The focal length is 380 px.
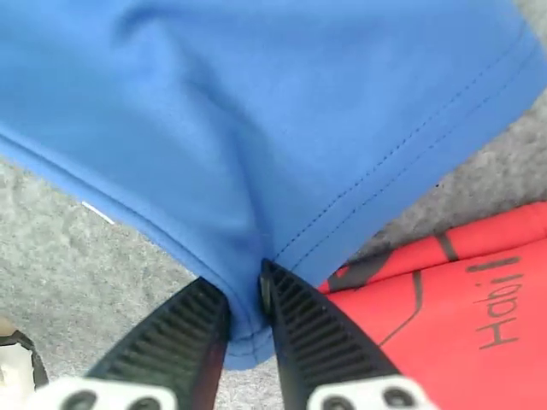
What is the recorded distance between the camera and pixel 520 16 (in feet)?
0.40

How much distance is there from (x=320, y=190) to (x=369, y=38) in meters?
0.05

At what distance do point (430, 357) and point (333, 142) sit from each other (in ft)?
0.37

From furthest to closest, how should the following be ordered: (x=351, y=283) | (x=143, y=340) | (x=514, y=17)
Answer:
(x=351, y=283) > (x=514, y=17) > (x=143, y=340)

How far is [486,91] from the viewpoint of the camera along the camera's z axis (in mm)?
126

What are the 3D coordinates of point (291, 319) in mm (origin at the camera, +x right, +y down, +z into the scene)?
(3, 30, 103)

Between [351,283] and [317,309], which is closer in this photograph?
[317,309]

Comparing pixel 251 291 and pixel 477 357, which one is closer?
pixel 251 291

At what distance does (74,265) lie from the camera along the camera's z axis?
193 mm

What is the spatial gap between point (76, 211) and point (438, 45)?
16.2 centimetres

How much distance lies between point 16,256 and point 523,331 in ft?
0.79

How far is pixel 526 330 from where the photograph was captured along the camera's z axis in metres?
0.17

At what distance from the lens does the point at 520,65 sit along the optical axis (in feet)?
0.40

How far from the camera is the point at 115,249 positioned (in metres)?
0.18

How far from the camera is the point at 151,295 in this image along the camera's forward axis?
0.20 m

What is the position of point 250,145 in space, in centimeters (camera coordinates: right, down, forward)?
(-1.1, -2.2, 14.2)

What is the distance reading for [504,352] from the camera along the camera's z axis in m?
0.17

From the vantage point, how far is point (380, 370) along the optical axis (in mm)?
82

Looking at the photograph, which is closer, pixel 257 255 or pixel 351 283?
pixel 257 255

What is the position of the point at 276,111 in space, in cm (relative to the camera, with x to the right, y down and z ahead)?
(-0.2, -3.4, 13.8)

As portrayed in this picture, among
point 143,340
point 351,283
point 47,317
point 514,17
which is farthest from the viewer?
point 47,317

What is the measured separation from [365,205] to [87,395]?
10.4 cm

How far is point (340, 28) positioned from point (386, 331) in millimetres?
123
